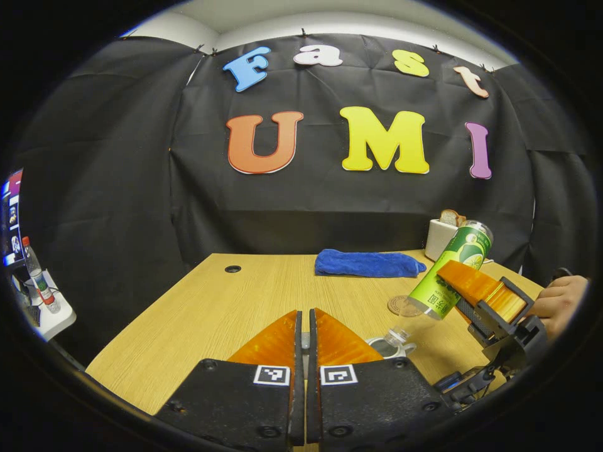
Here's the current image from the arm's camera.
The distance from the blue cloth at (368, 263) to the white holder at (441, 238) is 11 inches.
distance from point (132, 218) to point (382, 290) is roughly 33 inches
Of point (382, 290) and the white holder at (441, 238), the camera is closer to point (382, 290).
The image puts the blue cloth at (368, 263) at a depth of 23 inches.
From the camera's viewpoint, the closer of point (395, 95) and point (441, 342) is point (441, 342).
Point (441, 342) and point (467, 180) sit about 29 inches from each other.
